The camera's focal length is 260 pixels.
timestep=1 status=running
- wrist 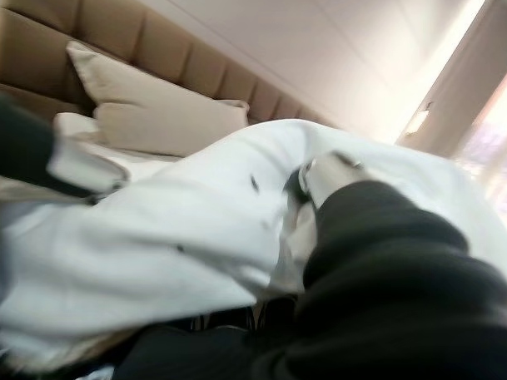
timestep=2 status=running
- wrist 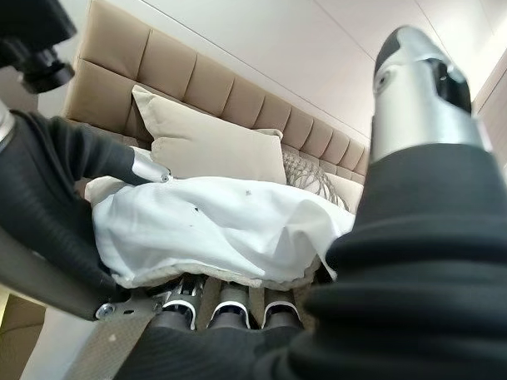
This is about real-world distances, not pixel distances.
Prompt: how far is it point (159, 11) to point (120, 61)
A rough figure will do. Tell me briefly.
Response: Somewhere around 29 cm.

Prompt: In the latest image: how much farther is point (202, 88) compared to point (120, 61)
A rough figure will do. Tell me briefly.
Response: It's 17 cm deeper.

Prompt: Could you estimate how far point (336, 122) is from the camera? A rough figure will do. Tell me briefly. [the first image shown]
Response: Somewhere near 201 cm.

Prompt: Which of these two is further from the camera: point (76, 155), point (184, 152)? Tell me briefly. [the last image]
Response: Point (184, 152), I'd say.

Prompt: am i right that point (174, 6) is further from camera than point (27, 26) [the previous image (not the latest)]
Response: yes

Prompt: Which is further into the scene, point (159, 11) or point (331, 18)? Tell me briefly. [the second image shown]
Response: The more distant is point (331, 18).

